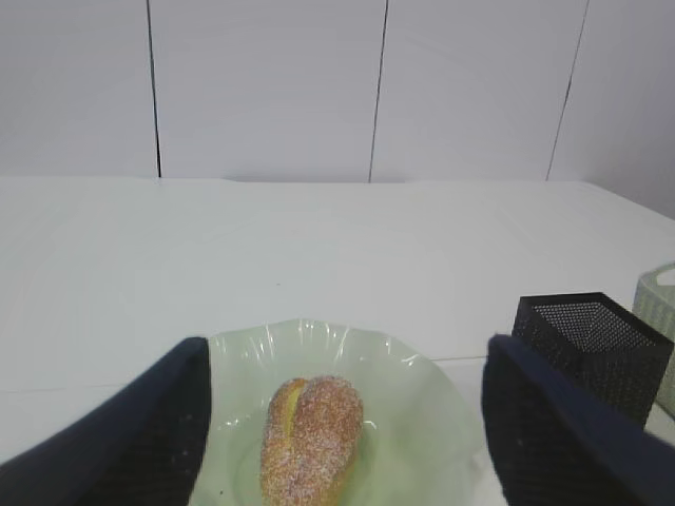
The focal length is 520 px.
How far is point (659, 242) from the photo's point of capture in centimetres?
82.2

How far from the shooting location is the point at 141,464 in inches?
3.25

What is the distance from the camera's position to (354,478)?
35.3 cm

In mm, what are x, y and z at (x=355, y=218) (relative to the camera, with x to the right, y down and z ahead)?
(28, -26, 821)

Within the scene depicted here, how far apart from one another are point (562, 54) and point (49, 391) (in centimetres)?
99.6

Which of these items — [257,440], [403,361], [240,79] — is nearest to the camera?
[257,440]

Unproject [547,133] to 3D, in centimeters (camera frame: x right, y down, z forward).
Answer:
(43.2, -21.0, 107.6)

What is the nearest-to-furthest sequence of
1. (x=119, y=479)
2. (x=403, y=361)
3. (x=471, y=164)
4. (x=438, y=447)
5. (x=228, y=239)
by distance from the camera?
(x=119, y=479) → (x=438, y=447) → (x=403, y=361) → (x=228, y=239) → (x=471, y=164)

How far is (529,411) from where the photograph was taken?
0.094m

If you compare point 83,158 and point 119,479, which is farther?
point 83,158

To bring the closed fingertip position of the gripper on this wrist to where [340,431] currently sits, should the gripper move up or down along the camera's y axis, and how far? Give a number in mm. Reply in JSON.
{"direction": "down", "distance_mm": 86}

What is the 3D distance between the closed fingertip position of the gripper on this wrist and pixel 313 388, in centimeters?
22.9

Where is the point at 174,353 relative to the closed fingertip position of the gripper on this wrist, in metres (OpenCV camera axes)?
(-0.036, -0.007, -0.013)

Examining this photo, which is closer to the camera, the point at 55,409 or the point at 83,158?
the point at 55,409

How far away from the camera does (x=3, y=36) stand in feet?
2.591

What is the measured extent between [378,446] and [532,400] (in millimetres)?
309

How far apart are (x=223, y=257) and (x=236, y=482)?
0.351m

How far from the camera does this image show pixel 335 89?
931 millimetres

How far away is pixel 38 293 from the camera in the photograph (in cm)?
54.5

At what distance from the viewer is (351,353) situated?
0.420 metres

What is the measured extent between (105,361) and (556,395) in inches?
17.32

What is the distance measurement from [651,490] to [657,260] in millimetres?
807

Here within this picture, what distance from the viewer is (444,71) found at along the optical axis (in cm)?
96.0

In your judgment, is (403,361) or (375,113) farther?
(375,113)

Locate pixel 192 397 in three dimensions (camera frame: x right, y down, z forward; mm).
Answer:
(-29, 33, 105)

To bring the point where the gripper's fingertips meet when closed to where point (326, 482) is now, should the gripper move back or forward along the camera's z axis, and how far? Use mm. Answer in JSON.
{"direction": "forward", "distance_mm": 176}

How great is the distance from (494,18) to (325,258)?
22.67 inches
